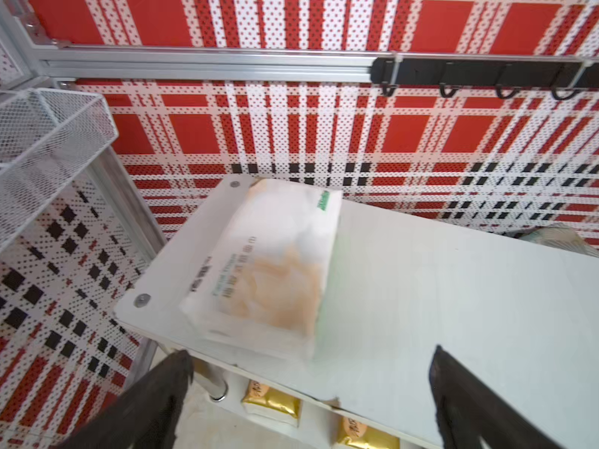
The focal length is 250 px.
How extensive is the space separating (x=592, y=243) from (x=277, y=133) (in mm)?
869

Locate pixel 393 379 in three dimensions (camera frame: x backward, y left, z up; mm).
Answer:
(-181, -67, -104)

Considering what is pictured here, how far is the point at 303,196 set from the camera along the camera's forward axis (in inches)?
8.76

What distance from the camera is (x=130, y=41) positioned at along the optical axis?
330 mm

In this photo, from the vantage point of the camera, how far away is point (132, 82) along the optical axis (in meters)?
0.37

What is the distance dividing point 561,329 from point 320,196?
0.23 m

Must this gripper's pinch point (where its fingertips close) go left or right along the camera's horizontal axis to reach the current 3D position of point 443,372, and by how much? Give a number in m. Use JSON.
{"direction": "right", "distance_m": 0.046}

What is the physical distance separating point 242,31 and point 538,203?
702 mm

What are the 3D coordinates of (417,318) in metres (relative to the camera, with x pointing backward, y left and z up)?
(-0.211, -0.099, -0.074)

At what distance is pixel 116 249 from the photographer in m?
0.51

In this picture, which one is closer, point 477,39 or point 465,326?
point 465,326

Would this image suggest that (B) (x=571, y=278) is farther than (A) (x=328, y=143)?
No

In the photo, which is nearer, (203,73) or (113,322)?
(203,73)

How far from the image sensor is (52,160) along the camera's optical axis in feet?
0.88

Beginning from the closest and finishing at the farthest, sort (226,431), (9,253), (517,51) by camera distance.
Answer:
(9,253) < (517,51) < (226,431)

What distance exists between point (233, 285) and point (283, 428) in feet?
1.12

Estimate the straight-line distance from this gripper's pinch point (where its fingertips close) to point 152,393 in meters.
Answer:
0.05

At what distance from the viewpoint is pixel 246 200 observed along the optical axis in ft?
0.73

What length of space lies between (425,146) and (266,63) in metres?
0.31

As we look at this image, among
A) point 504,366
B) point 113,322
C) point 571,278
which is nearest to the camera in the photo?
point 504,366

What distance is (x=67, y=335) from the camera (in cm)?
40.0

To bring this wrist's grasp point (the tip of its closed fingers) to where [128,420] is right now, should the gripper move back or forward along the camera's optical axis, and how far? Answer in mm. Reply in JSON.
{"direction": "back", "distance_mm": 26}

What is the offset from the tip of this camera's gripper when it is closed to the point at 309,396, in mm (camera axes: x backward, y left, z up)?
(-79, -4, -61)

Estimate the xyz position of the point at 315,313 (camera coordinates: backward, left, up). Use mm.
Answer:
(-158, -10, -52)

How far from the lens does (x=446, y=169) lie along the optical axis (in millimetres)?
501

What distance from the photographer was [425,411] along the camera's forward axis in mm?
169

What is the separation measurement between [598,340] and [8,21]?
65.0 cm
